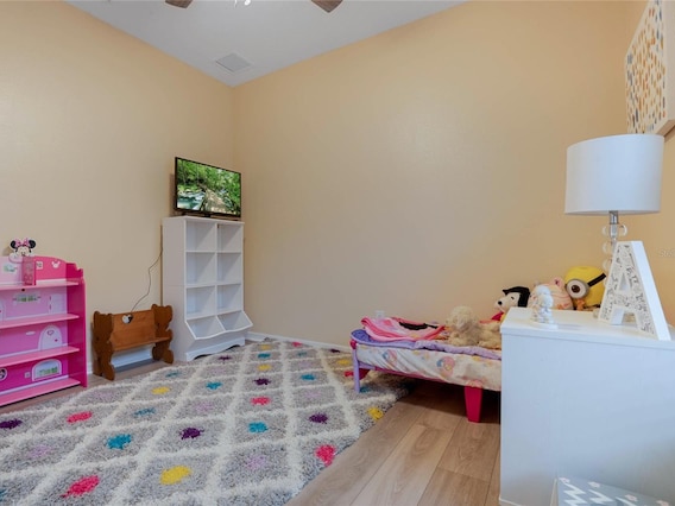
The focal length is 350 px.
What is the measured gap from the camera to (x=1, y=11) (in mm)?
2018

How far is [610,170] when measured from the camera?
1167 millimetres

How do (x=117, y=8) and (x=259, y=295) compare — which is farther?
(x=259, y=295)

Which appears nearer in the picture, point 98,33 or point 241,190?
point 98,33

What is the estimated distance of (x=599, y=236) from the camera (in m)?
2.16

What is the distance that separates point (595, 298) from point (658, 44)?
1.23m

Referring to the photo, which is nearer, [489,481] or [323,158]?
[489,481]

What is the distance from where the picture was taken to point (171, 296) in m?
2.85

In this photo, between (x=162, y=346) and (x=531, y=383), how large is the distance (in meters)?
2.64

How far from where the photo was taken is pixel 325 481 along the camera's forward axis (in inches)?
52.3

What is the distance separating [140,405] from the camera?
6.27 feet

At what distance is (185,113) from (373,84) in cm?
173

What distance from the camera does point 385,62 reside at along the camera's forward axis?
2829 mm

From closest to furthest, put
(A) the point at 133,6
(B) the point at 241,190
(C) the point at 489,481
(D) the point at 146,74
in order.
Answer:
(C) the point at 489,481 < (A) the point at 133,6 < (D) the point at 146,74 < (B) the point at 241,190

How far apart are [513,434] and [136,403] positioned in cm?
192

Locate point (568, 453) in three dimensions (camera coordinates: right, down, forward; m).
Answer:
(0.72, 0.63, 1.12)

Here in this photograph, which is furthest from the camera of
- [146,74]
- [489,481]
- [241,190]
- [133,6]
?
[241,190]

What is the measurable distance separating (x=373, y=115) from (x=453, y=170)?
820 mm

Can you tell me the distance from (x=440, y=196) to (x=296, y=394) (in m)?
1.72

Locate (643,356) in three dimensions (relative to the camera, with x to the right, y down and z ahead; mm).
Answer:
(878, 299, 1042)

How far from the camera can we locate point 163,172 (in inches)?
117

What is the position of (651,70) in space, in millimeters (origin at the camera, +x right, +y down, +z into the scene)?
(1284, -749, 1485)

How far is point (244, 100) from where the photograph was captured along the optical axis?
357cm
